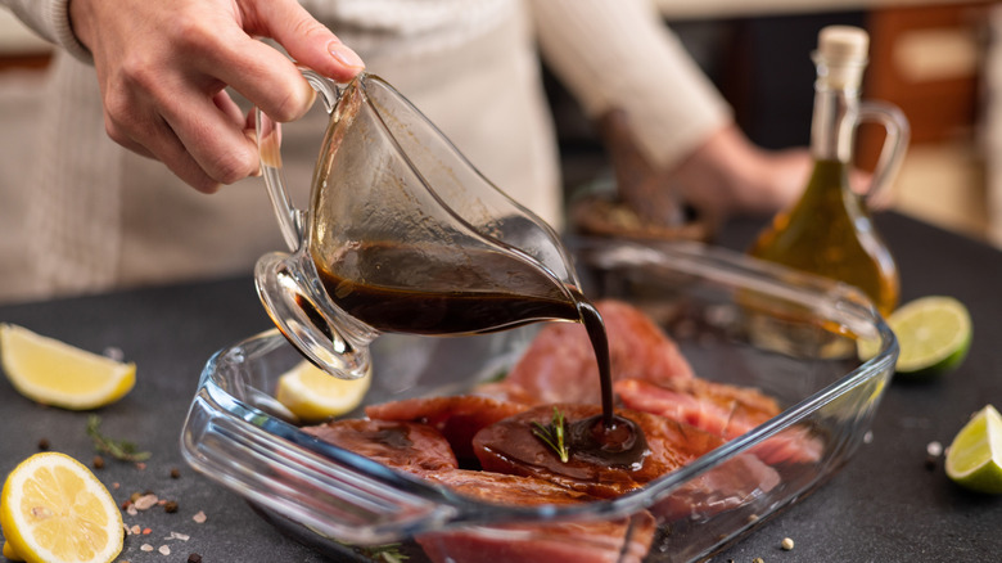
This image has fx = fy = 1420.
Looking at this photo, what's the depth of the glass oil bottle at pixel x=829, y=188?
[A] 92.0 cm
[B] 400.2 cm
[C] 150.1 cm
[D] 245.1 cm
A
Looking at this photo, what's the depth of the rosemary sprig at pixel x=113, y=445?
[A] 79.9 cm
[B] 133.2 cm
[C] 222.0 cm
A
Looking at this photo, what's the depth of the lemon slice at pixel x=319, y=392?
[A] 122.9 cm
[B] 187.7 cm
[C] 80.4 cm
C
